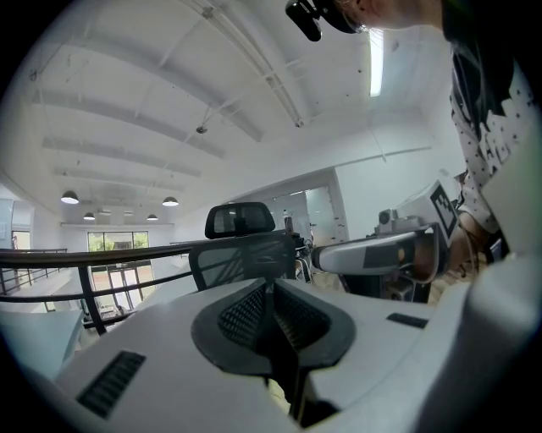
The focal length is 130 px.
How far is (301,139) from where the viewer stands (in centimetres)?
262.4

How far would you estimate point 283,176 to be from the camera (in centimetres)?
286.8

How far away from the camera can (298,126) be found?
8.446 ft

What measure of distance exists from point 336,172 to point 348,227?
44.95 inches

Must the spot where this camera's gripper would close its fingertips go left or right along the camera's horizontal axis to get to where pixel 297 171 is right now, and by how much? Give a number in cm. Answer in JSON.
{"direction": "right", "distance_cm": 63.9}

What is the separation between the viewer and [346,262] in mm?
112

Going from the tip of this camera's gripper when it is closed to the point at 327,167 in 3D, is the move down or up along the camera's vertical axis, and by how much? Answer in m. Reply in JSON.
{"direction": "up", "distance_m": 1.034}

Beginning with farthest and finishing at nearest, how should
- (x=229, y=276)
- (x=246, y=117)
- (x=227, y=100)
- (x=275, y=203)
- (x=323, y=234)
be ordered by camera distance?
(x=275, y=203), (x=323, y=234), (x=246, y=117), (x=227, y=100), (x=229, y=276)

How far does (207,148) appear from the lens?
322.3 centimetres

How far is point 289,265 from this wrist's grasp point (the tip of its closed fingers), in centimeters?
56.2

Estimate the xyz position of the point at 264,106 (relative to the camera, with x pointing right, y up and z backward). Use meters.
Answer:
(-0.081, 2.298, -2.181)

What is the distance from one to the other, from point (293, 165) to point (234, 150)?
2.078 metres

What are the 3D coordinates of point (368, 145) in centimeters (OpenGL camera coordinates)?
(197.9, 137.0, -193.2)

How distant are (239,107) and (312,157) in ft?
6.238

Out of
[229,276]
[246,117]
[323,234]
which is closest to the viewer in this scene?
[229,276]

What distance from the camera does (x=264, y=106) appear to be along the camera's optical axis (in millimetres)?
2206

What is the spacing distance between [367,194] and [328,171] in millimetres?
983

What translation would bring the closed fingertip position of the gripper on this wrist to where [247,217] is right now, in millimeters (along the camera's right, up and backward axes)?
(-118, 39, -552)

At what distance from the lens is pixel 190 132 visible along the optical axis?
8.509ft

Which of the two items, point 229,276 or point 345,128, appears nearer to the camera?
point 229,276

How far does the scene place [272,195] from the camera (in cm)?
475.0

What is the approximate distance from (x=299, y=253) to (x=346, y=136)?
2595 mm

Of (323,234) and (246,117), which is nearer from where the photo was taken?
(246,117)

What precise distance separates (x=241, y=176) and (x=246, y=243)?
3.192 m

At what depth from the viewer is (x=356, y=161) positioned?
2092 mm

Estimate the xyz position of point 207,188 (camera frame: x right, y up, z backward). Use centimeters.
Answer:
(-225.0, 98.7, -433.1)

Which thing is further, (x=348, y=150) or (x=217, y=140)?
(x=217, y=140)
